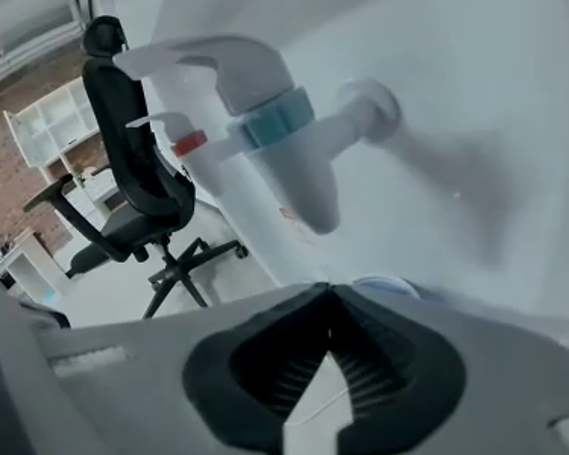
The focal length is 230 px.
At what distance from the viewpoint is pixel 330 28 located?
63mm

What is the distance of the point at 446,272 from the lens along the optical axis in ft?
0.346

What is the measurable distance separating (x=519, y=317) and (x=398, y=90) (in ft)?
0.424

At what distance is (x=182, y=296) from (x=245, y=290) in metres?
0.419

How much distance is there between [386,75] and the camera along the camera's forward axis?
0.063 meters

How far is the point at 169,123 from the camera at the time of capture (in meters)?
0.137

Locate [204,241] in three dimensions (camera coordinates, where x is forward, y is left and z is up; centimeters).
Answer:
(150.3, 51.8, -10.2)

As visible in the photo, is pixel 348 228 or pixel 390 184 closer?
pixel 390 184

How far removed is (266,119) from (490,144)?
70mm

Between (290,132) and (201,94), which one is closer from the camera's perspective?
(290,132)

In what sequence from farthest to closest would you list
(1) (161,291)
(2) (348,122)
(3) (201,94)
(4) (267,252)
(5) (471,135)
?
(1) (161,291), (4) (267,252), (3) (201,94), (2) (348,122), (5) (471,135)

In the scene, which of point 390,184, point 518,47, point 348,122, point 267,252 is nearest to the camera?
point 518,47

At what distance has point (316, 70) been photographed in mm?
83

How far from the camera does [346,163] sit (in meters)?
0.109

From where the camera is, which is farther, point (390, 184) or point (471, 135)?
point (390, 184)

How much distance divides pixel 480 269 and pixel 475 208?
1.43 inches

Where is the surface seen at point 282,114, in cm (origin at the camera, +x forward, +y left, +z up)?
(5.4, 0.1, 2.9)

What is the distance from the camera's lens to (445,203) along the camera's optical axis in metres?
0.080

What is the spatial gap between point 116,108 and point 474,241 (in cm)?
99.6

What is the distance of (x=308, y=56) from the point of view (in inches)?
3.15

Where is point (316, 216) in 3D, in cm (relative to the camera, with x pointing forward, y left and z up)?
(7.5, -1.0, 0.4)

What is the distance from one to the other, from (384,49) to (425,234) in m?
0.087

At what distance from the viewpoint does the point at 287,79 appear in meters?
0.053
